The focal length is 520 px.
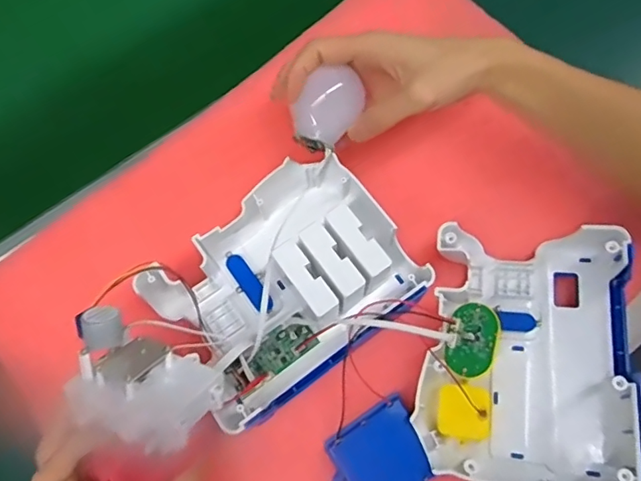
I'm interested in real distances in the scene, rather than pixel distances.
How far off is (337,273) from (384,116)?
0.397 ft

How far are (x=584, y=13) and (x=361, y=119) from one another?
0.974 meters

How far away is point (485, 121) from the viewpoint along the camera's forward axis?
1.452 feet

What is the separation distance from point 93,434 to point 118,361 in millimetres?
44

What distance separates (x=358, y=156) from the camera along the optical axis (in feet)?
1.561

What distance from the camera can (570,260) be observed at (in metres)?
0.404

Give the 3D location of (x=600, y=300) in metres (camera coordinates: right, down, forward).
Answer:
(0.215, 0.046, 0.393)

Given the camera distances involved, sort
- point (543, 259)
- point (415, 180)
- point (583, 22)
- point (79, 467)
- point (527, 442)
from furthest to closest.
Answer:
point (583, 22)
point (415, 180)
point (543, 259)
point (527, 442)
point (79, 467)

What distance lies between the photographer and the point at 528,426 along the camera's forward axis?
378 millimetres

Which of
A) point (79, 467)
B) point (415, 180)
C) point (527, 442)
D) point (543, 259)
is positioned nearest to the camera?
point (79, 467)

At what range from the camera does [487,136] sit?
44.6 centimetres

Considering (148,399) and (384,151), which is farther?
(384,151)

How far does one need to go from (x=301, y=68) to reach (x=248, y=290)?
171 mm

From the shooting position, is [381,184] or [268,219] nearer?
[268,219]

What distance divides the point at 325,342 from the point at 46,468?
19.6 cm

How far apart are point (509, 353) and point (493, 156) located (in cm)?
17.0

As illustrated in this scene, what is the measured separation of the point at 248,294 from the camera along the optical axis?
1.309 ft

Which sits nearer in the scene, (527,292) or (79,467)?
(79,467)

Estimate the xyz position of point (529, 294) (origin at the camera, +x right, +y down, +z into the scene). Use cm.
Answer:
(16.2, 4.2, 40.0)

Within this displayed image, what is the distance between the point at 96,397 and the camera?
323 mm

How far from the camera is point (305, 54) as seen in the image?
0.369 m

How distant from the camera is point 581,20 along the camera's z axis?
3.661ft

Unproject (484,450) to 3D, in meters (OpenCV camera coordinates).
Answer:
(0.117, 0.149, 0.370)
